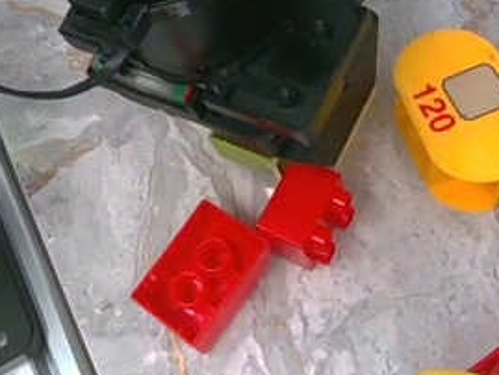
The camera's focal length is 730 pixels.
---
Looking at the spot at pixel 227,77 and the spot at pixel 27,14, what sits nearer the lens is the spot at pixel 227,77.
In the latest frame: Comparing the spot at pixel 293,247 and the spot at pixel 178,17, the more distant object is the spot at pixel 293,247.
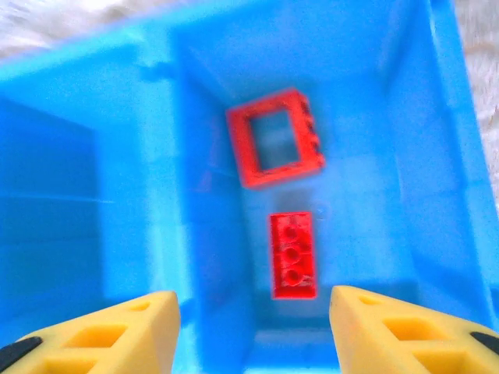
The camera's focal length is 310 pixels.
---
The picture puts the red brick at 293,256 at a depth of 23.4 cm.
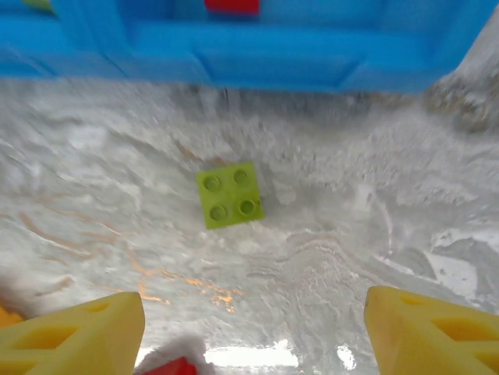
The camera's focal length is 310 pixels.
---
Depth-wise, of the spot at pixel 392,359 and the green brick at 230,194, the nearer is the spot at pixel 392,359.
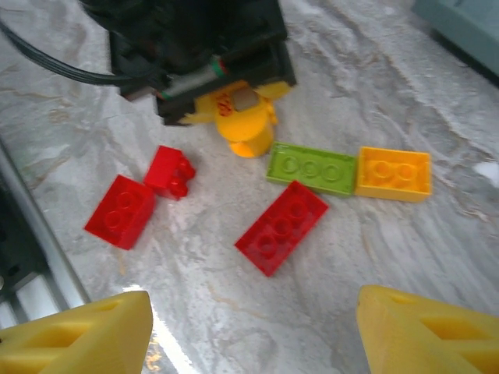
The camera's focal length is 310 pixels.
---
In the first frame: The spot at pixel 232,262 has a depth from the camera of 27.4 cm.
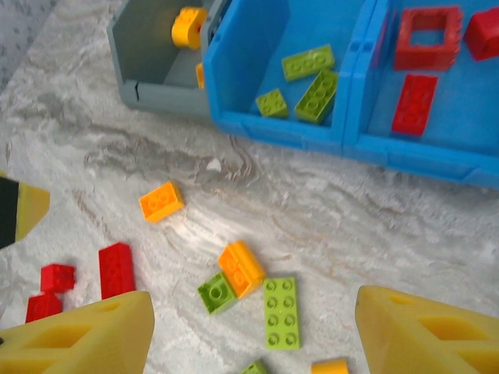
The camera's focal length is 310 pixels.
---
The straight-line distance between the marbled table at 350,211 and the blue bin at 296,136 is 9.8 cm.
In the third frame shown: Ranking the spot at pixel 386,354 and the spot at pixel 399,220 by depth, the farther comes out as the spot at pixel 399,220.
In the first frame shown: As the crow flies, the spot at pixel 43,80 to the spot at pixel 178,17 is 17.8 cm.
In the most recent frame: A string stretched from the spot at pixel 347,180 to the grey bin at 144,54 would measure 32.3 cm.
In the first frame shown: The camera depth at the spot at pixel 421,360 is 27.2 cm.
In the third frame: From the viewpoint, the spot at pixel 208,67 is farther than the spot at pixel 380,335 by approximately 5.6 cm.
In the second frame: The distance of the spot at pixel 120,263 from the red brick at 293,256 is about 17.0 cm.
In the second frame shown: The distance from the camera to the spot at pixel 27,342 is 6.3 cm.
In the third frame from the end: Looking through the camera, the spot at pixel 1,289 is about 18.1 cm away.
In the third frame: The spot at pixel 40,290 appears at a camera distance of 18.1 cm.
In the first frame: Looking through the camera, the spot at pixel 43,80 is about 34.5 cm away.
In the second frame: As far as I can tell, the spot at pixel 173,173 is 16.5 cm from the camera.
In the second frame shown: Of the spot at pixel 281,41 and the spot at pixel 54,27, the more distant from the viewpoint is the spot at pixel 54,27.
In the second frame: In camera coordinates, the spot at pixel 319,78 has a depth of 24.3 cm.
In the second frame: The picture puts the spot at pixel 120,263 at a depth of 29.2 cm.
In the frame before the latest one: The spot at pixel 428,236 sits 21.7 cm from the camera.
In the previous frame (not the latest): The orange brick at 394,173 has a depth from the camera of 21.3 cm.
